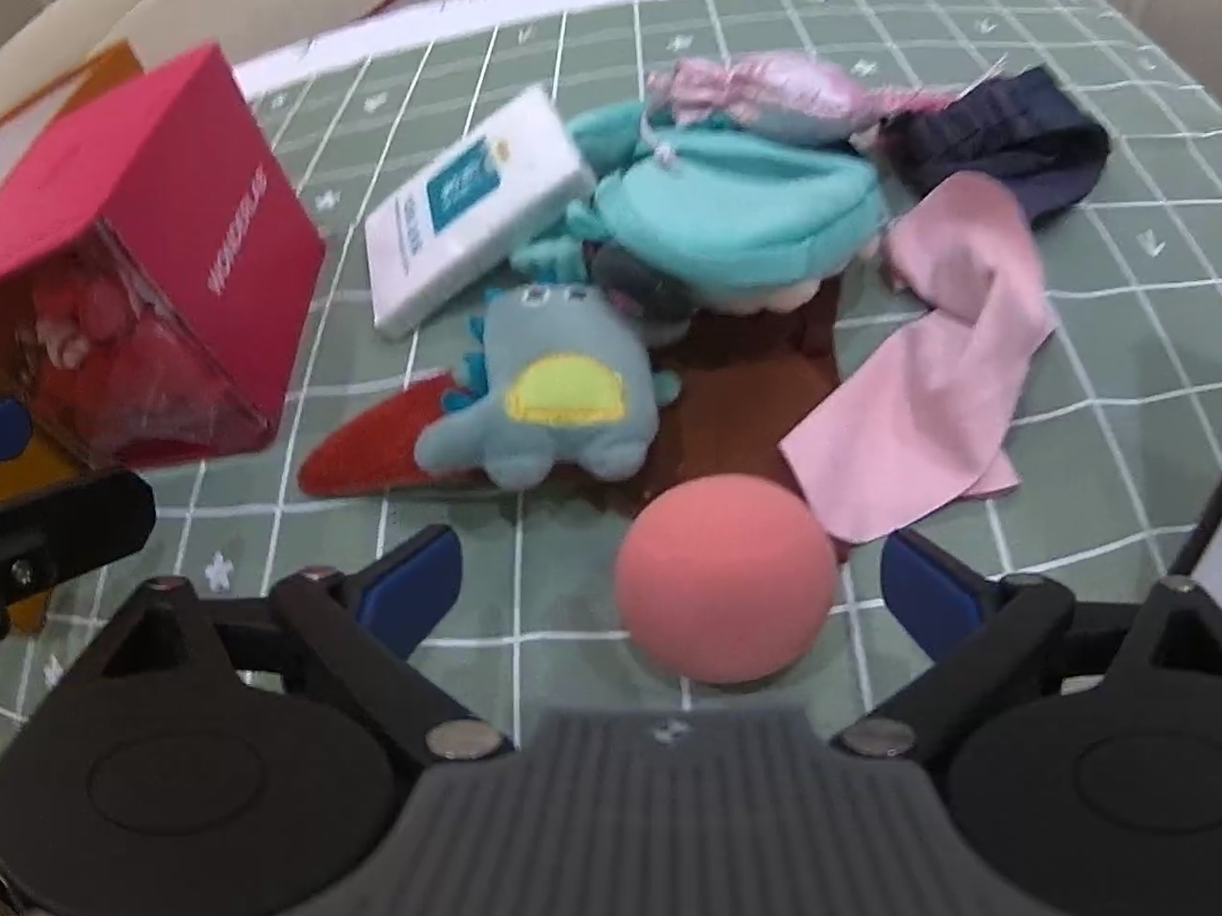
Is the pink ball narrow enough relative to a 4 inches gripper opening? (yes/no) -> Yes
With respect to the pink ball, does the dinosaur plush appear down or up in the frame? -> up
